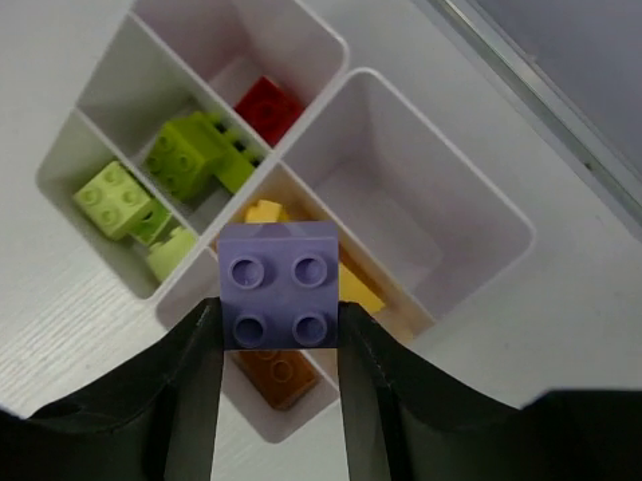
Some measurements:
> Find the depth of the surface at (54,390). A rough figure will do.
32 cm
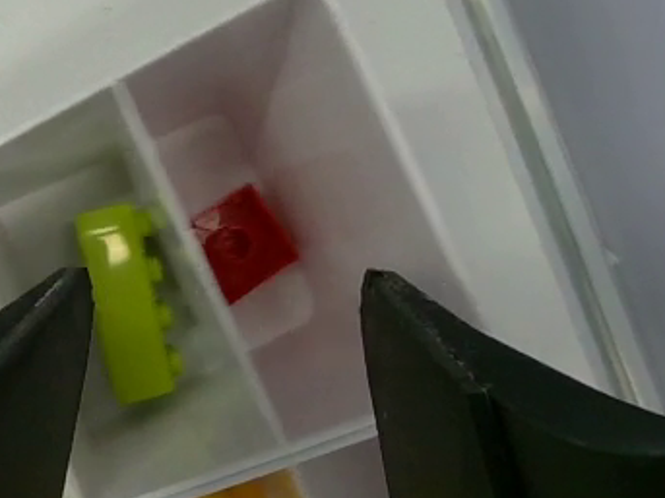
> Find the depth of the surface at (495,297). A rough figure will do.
32 cm
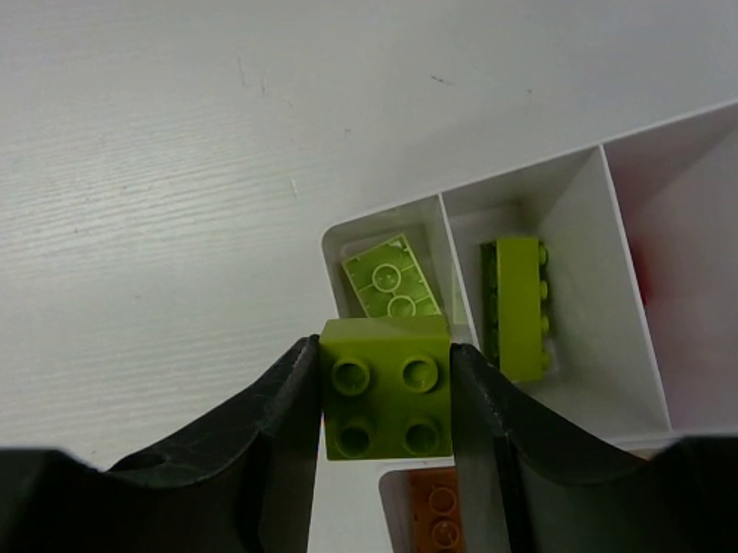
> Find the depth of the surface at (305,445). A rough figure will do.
12 cm
